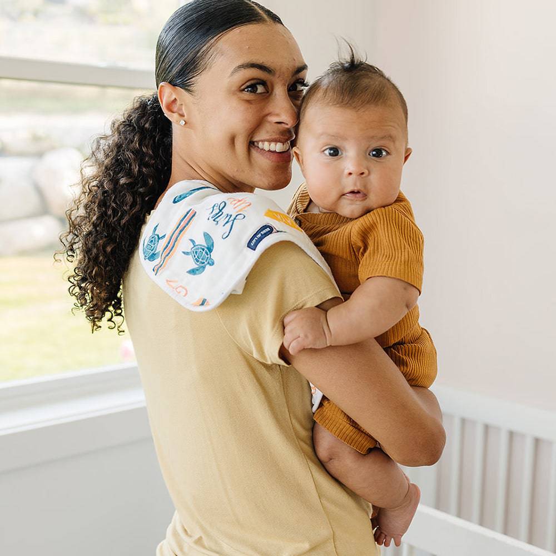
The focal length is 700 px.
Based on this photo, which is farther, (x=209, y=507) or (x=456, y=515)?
(x=456, y=515)

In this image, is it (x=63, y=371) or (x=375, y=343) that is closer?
(x=375, y=343)

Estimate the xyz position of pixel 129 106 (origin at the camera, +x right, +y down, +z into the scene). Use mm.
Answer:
(-261, -302, 1223)

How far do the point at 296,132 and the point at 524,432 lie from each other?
58.7 inches

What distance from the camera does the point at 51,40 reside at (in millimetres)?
1978

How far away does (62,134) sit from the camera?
2.04m

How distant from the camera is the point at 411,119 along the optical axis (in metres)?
2.48

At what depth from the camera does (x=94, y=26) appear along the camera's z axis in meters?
2.05

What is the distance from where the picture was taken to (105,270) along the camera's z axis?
1058 mm

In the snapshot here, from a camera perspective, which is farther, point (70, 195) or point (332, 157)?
point (70, 195)

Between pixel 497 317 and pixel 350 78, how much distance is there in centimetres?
145

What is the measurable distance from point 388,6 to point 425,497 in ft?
5.82

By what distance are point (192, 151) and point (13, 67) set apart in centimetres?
104

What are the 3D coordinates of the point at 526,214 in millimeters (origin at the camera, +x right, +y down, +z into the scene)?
(764, -196, 2141)

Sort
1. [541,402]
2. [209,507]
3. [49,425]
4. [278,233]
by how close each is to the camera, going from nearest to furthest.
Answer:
[278,233] < [209,507] < [49,425] < [541,402]

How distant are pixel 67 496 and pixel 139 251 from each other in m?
1.10

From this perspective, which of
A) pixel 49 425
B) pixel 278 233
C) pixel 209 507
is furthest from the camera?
pixel 49 425

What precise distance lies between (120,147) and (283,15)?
1.30 metres

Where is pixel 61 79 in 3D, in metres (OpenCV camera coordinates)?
(-0.61, -0.56, 1.95)

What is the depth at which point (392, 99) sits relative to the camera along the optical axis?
39.9 inches

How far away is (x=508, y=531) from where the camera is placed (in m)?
2.28

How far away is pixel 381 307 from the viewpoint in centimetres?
87

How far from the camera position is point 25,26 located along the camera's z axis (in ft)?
6.31
